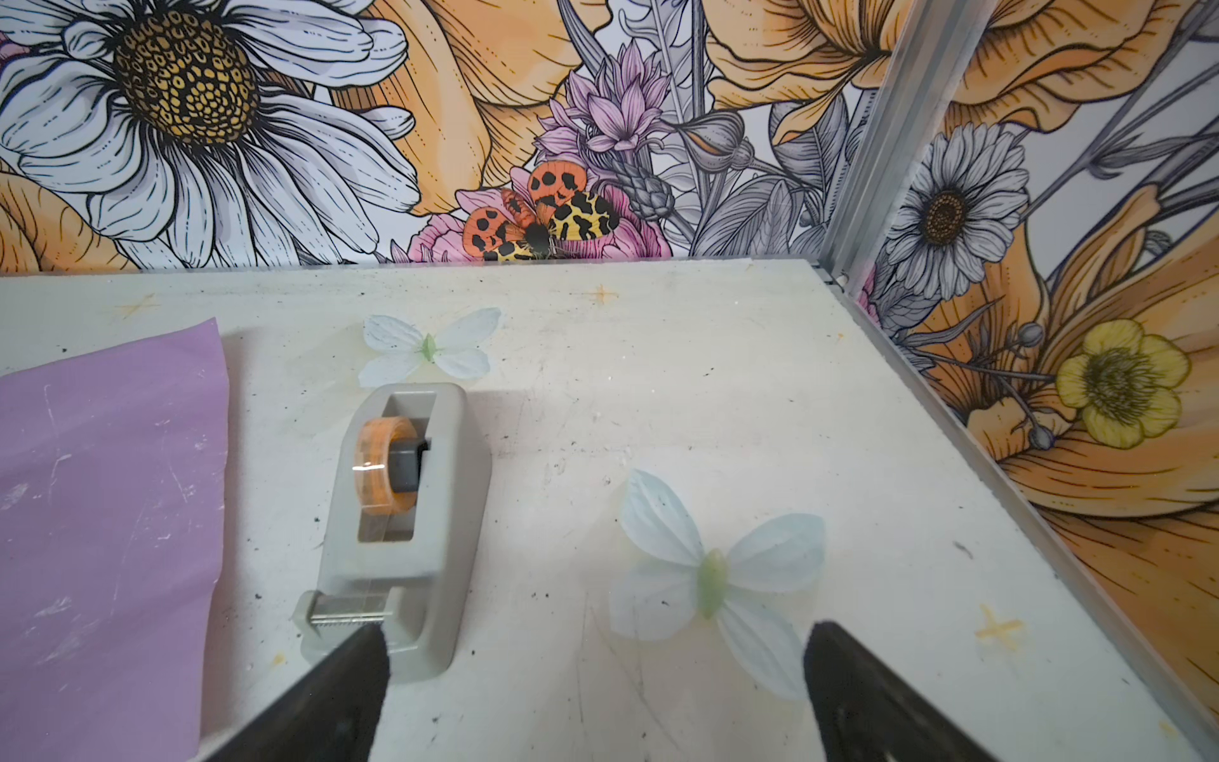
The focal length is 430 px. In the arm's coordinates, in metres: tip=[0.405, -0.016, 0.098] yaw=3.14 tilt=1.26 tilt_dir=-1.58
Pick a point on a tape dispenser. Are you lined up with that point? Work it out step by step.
Tape dispenser: at (402, 521)
Where the gripper would land if it went straight down: (594, 738)
Offset right in the picture ≈ -0.079 m
Offset up in the picture ≈ 0.063 m
Picture right, in the arm's axes = (cos(yaw), sin(yaw)) = (cos(3.14), sin(3.14)) = (-1.000, 0.002)
Picture up, in the arm's axes = (-sin(yaw), cos(yaw)) = (-0.002, -1.000)
Move = offset right × picture right + offset up × picture up = -0.079 × (-1.000, 0.002) + 0.063 × (-0.002, -1.000) = (0.079, -0.063) m
New position = tip + move = (0.405, -0.016) + (0.079, -0.063) = (0.484, -0.079) m
Length of the move = √(0.079² + (-0.063)²) = 0.101 m
Lined up (within 0.02 m)? 0.101 ≥ 0.02, so no
